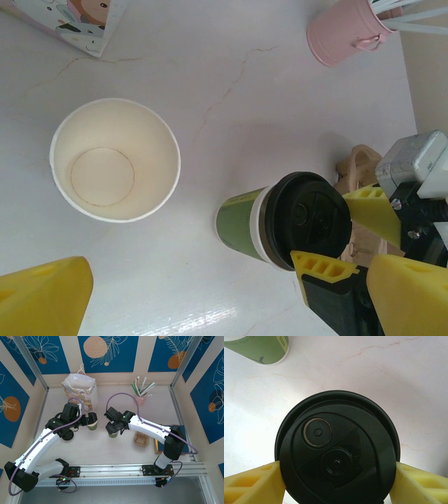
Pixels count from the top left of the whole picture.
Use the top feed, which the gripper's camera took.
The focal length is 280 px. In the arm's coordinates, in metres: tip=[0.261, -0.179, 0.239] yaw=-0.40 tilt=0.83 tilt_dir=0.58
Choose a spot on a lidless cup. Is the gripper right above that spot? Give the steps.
Lidless cup: at (115, 159)
Spot straight below the gripper: (115, 242)
Error right in the picture: about -0.006 m
Error up in the picture: about 0.084 m
Picture right, in the arm's axes = (cos(yaw), sin(yaw)) = (cos(-0.40), sin(-0.40)) = (0.921, -0.389)
Picture up, in the arm's axes = (-sin(yaw), cos(yaw)) = (0.389, 0.921)
Move = error right * picture right + error up * picture up = -0.006 * (0.921, -0.389) + 0.084 * (0.389, 0.921) = (0.027, 0.080) m
Goal = tip + move = (0.261, -0.179) + (0.027, 0.080) = (0.288, -0.099) m
Distance to move = sqrt(0.027^2 + 0.080^2) = 0.084 m
Lined up (within 0.02 m)? 0.084 >= 0.02, so no
